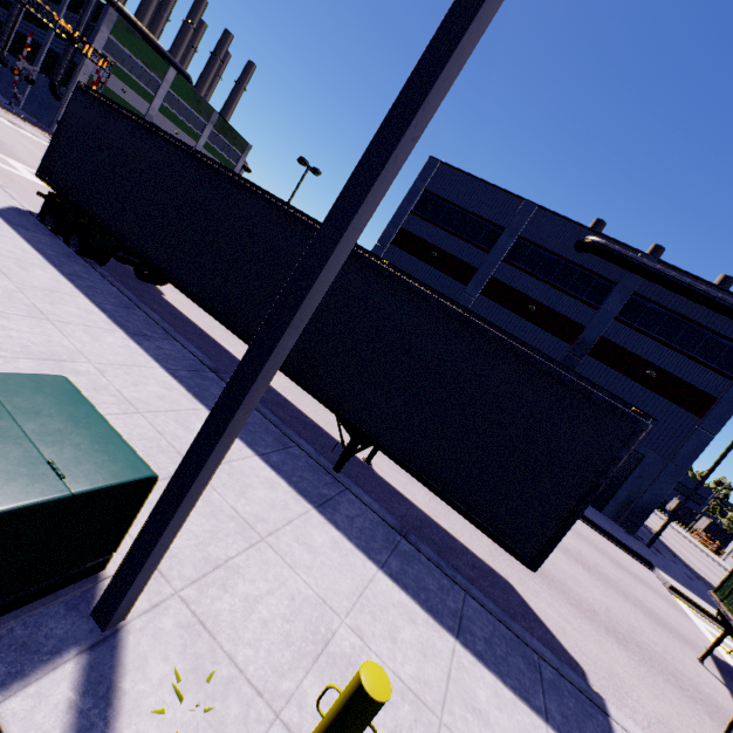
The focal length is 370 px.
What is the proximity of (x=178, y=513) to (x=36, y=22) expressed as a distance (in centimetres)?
7209

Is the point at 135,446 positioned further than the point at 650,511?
No

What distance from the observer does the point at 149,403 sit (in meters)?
5.53

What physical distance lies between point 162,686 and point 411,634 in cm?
284

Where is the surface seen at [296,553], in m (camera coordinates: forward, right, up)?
(4.53, -0.84, -2.25)

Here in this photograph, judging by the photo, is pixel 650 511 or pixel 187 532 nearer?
pixel 187 532

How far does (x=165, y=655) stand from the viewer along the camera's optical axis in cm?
277

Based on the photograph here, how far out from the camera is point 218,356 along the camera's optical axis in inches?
384

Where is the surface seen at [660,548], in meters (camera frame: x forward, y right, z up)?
(24.87, 19.39, -11.99)

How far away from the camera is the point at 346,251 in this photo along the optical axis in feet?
7.68

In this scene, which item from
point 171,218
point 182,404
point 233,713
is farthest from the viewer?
point 171,218

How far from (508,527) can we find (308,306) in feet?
17.0

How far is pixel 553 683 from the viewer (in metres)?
5.19

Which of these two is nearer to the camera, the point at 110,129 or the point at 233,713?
the point at 233,713

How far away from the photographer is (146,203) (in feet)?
29.2

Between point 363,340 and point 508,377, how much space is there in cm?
256

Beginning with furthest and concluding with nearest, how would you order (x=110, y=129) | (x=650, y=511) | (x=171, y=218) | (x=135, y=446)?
(x=650, y=511), (x=110, y=129), (x=171, y=218), (x=135, y=446)

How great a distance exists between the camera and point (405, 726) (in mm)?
3370

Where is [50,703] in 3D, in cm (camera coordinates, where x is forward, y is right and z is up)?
(221, -186, -198)

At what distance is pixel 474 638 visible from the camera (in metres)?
5.05

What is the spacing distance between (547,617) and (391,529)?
396cm

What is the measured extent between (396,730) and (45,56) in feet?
227

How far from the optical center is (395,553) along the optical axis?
5784 millimetres
